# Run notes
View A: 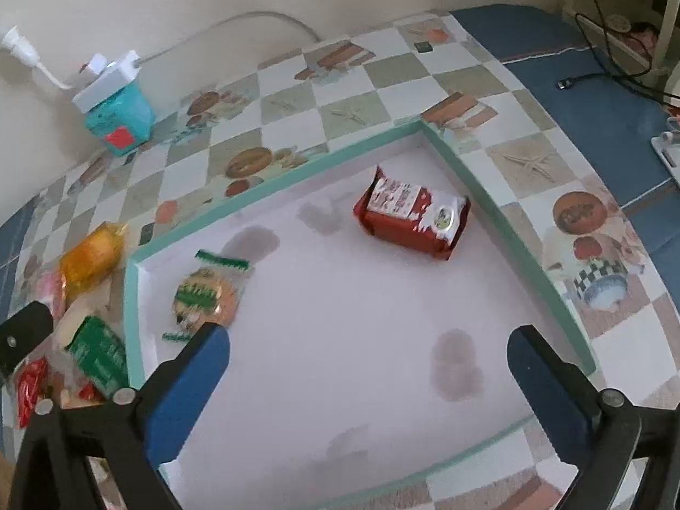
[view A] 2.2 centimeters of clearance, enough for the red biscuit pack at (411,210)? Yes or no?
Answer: no
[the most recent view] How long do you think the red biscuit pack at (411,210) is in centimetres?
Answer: 7
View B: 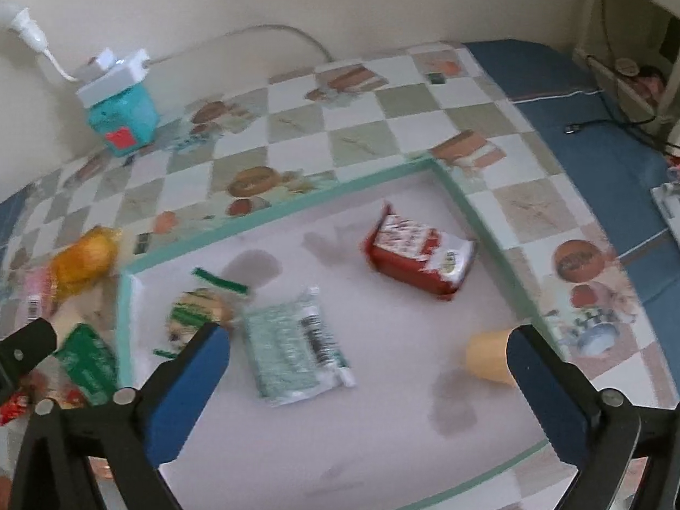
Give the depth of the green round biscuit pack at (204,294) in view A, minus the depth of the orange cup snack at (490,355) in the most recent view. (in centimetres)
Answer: 4
